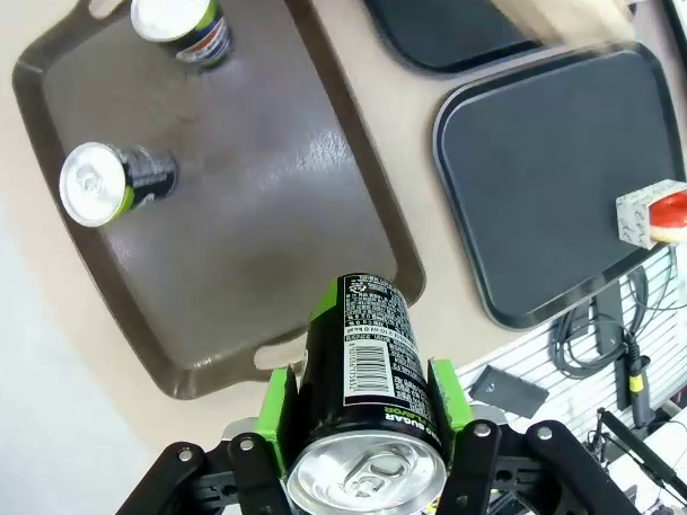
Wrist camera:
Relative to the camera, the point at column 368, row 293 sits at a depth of 161 mm.
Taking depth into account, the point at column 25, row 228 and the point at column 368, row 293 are 386 mm apart.
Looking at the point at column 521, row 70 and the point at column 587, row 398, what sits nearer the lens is the point at column 521, row 70.
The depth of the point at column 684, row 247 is 611 mm.
